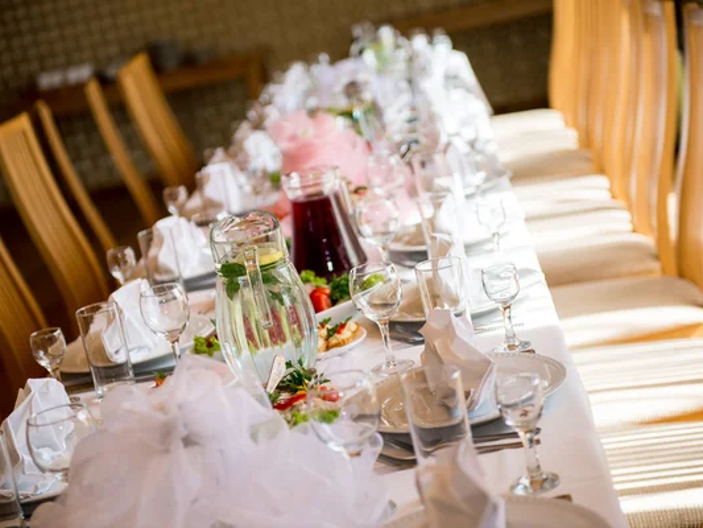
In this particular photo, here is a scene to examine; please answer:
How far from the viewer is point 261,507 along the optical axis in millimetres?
1063

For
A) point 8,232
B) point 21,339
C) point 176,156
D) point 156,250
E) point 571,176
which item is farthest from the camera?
point 8,232

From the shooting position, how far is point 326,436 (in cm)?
113

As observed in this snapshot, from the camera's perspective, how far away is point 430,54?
14.3 ft

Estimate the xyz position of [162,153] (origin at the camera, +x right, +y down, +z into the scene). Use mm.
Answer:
(-876, -511, 4617)

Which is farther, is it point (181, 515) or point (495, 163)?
point (495, 163)

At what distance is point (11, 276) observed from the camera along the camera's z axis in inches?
113

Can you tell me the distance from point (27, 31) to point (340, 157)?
20.1ft

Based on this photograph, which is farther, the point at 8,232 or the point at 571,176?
the point at 8,232

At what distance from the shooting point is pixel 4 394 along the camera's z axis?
14.3 ft

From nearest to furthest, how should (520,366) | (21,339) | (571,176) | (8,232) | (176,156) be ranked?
(520,366) → (21,339) → (571,176) → (176,156) → (8,232)

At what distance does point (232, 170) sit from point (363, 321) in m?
1.41

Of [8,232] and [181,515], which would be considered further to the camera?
[8,232]

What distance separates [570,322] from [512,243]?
15.1 inches

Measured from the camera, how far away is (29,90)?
7945 mm

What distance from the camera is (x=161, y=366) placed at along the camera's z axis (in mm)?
1828

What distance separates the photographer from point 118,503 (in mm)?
1108

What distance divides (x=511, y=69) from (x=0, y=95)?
13.4 feet

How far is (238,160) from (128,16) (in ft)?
16.2

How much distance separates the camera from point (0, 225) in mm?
7995

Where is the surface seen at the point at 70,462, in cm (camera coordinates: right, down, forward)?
(-33, 23, 116)

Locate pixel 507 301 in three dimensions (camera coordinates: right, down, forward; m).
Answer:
(0.25, 0.06, 1.58)

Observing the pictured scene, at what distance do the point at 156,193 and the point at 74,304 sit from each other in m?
4.54
